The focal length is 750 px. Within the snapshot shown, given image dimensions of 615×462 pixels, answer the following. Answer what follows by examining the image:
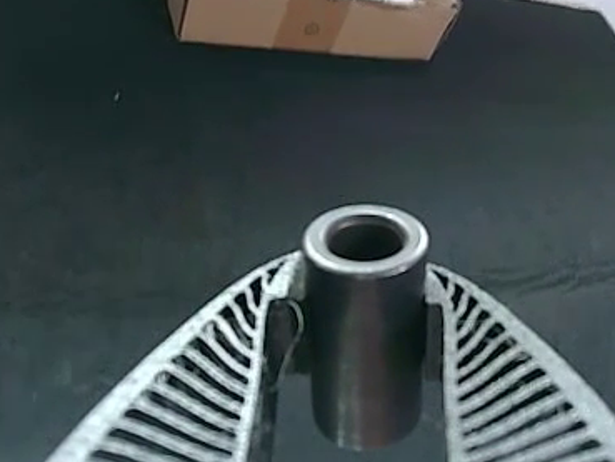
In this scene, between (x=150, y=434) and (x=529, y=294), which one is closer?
(x=150, y=434)

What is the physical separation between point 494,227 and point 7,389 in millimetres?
274

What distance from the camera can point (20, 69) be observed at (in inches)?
16.66

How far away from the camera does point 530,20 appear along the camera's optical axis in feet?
2.08

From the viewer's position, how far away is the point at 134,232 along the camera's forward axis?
0.38m

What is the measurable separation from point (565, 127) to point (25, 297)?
0.39m

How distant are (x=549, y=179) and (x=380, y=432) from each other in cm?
40.1

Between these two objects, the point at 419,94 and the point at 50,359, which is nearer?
the point at 50,359

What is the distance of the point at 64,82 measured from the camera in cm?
42.6

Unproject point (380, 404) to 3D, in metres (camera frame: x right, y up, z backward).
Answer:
(0.013, -0.029, -0.131)

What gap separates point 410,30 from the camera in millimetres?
513

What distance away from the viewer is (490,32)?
0.60m

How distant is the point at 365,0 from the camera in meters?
0.48

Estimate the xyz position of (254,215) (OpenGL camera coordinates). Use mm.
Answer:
(-28, 8, -406)

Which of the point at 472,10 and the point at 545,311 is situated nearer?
the point at 545,311

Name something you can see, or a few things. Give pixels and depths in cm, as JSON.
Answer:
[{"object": "dark sleeve", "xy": [364, 327], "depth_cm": 12.2}]

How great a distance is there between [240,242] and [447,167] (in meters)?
0.15

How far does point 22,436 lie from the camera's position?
308mm
